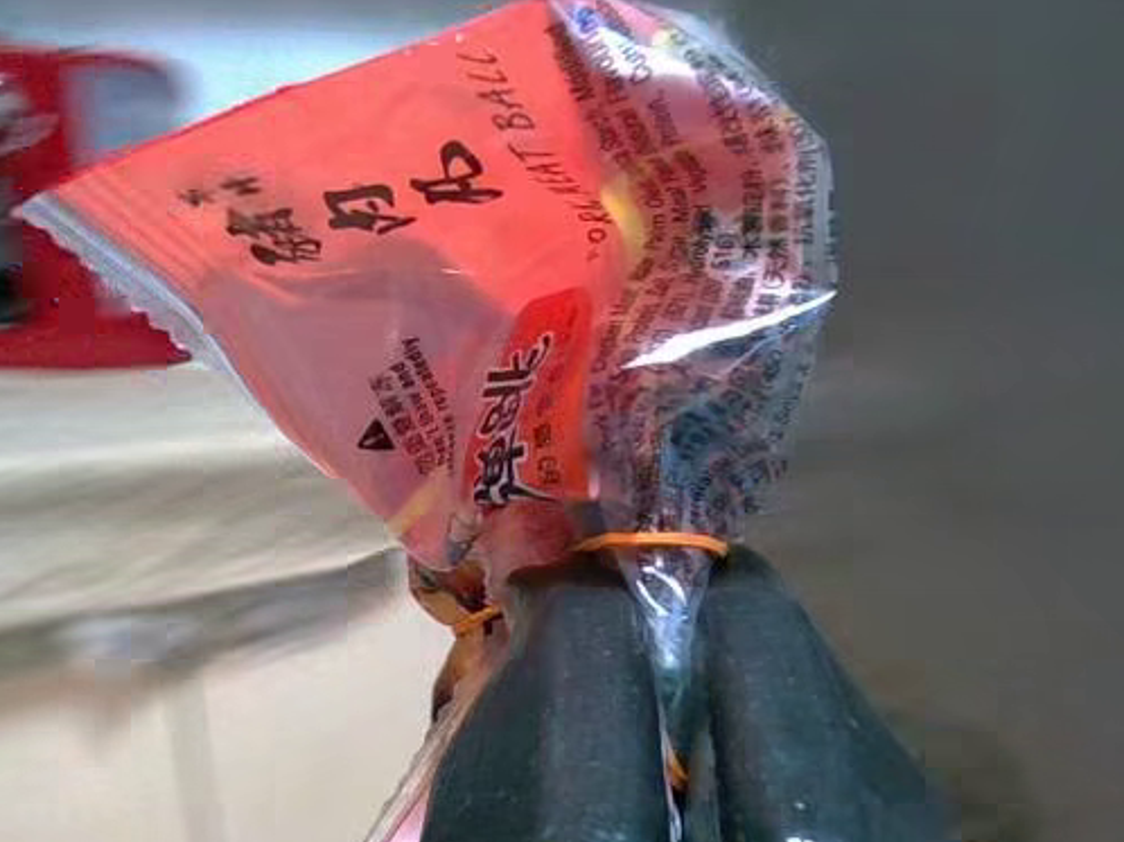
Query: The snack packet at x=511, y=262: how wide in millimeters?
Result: Approximately 69 mm
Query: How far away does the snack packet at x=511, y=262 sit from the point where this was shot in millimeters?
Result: Approximately 102 mm
